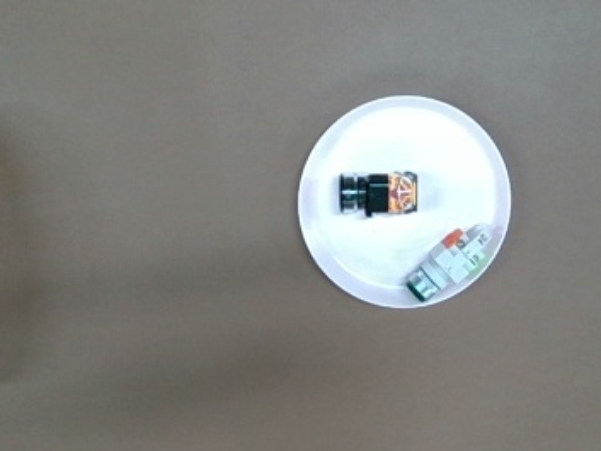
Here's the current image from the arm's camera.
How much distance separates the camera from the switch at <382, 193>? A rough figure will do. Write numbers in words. Fifty-six centimetres
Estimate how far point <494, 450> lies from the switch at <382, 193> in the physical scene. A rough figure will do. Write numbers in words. Twenty-seven centimetres
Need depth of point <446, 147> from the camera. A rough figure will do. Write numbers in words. Fifty-eight centimetres
